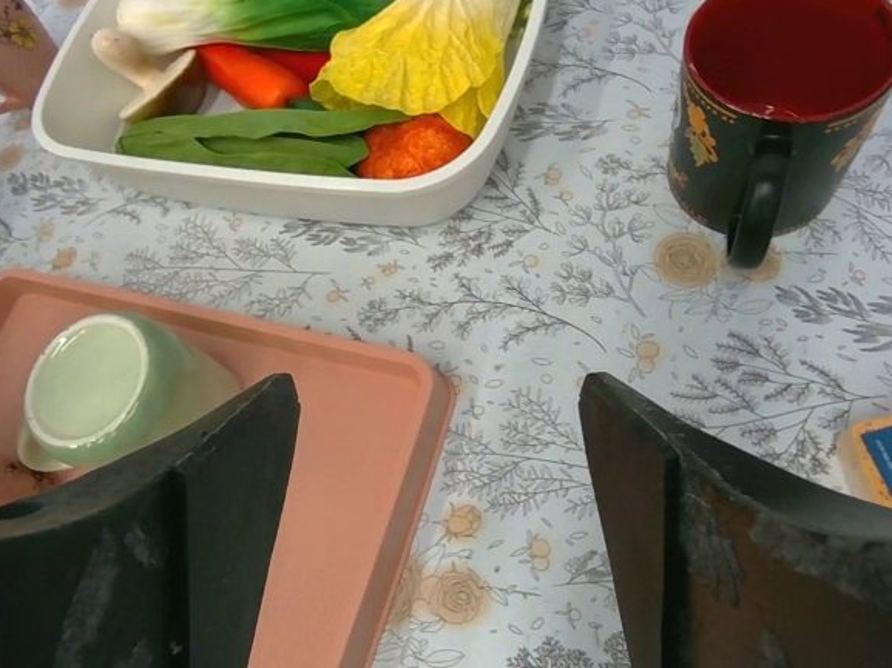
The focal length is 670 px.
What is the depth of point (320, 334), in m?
0.402
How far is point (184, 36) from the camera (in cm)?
52.4
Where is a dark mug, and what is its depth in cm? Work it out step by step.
Position in the image: (797, 36)
Edge pixels: (683, 65), (855, 154)
Size in the image = sqrt((855 - 683)**2 + (154 - 65)**2) = 194 px
Actual size ~ 10.1 cm
Depth = focal length * actual size / size in the image = 670 * 10.1 / 194 = 34.9 cm
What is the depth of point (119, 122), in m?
0.536
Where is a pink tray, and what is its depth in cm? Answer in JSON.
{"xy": [374, 394], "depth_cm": 40.2}
